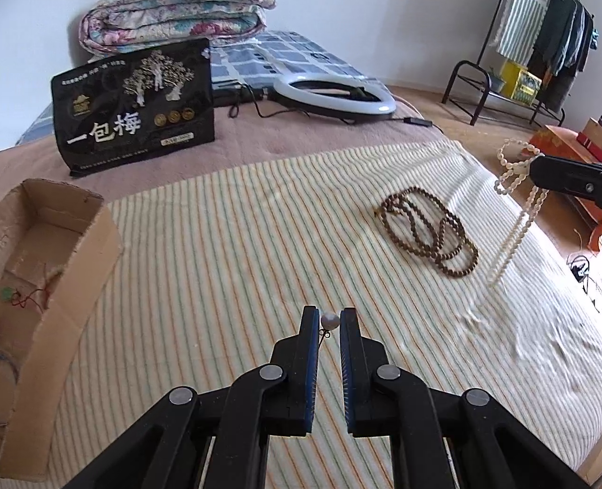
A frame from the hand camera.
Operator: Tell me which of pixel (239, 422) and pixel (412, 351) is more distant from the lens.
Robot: Pixel (412, 351).
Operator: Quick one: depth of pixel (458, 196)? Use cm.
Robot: Roughly 36.6 centimeters.
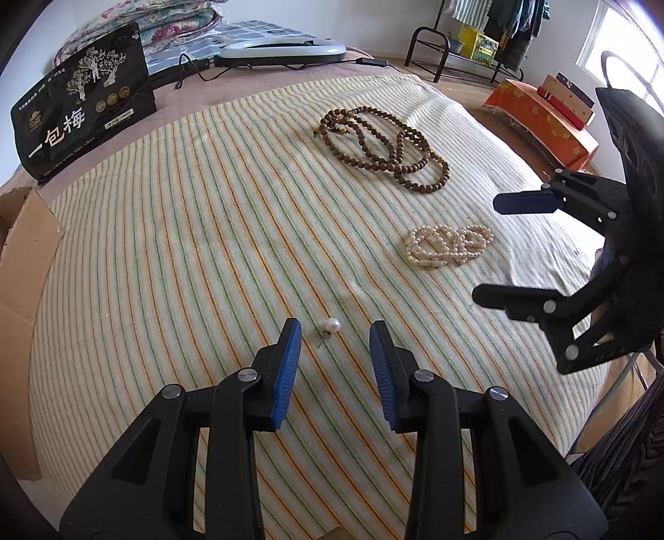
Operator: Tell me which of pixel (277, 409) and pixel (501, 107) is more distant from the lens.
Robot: Pixel (501, 107).
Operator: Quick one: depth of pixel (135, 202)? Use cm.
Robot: Roughly 16.2 centimeters.
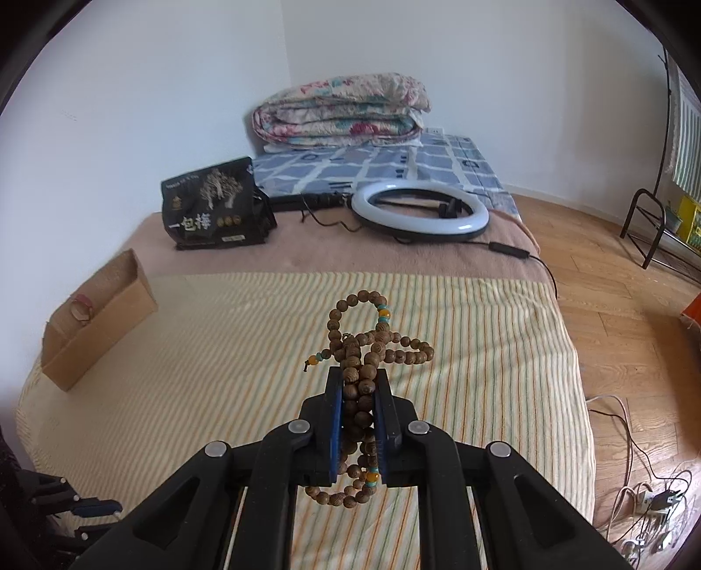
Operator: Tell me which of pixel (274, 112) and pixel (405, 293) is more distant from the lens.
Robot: Pixel (274, 112).
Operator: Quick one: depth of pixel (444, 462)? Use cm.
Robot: Roughly 6.0 centimeters.
